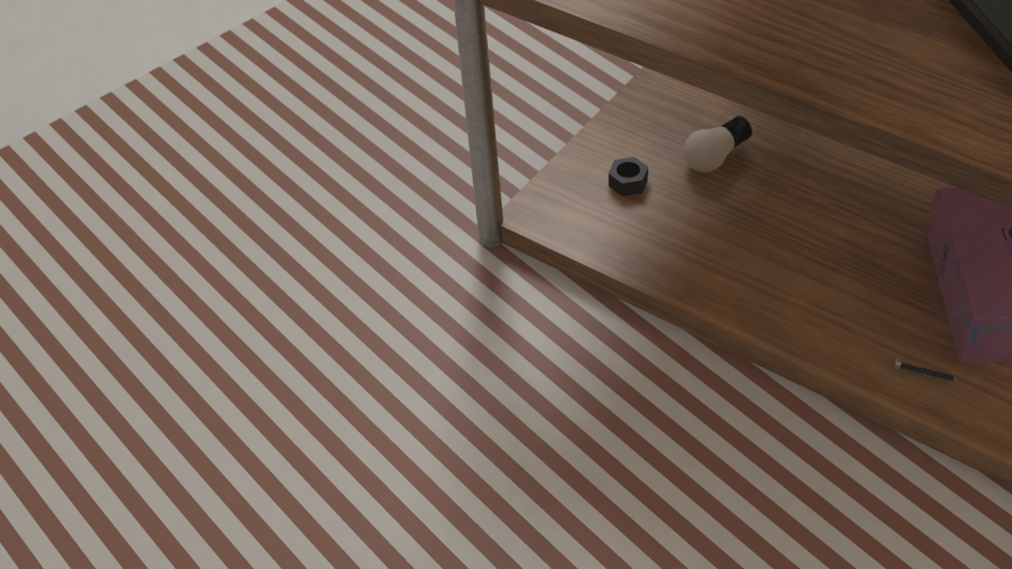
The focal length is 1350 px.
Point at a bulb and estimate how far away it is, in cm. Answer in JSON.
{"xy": [715, 144], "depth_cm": 60.7}
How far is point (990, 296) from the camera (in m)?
0.52
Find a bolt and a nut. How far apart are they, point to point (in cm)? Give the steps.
Bolt: at (922, 370), depth ≈ 53.1 cm
Nut: at (628, 169), depth ≈ 61.9 cm
Difference across the image ≈ 13.8 cm
Depth difference = 61.9 − 53.1 = 8.8 cm
Straight-line distance = √(difference across the image² + depth difference²) = √(13.8² + 8.8²) = 16.4 cm
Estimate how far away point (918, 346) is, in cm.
54.4
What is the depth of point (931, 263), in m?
0.57
